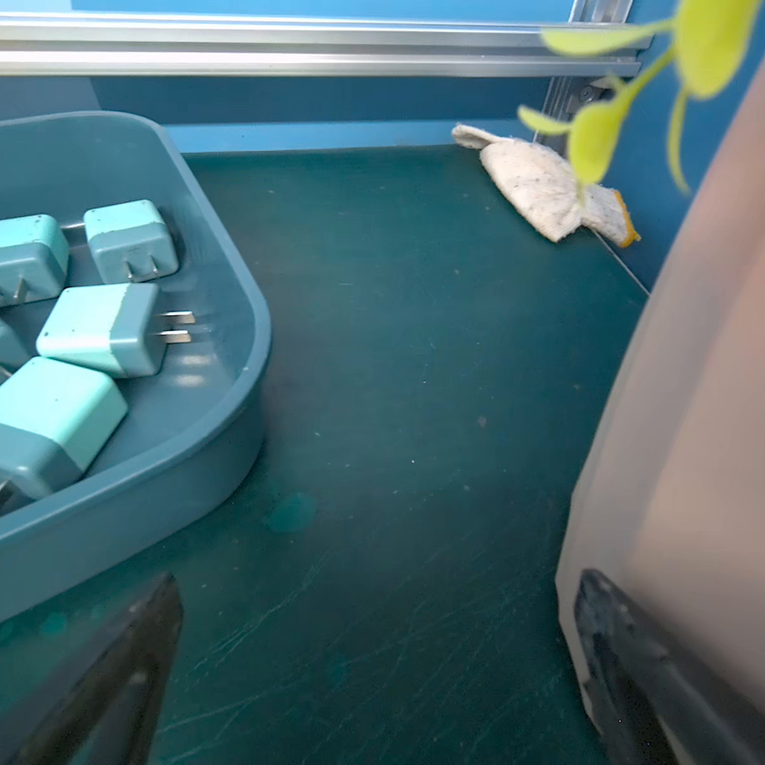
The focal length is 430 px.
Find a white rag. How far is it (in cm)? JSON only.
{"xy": [531, 173], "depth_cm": 35.3}
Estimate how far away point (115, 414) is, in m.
0.191
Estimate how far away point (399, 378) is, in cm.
22.8
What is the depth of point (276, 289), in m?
0.267
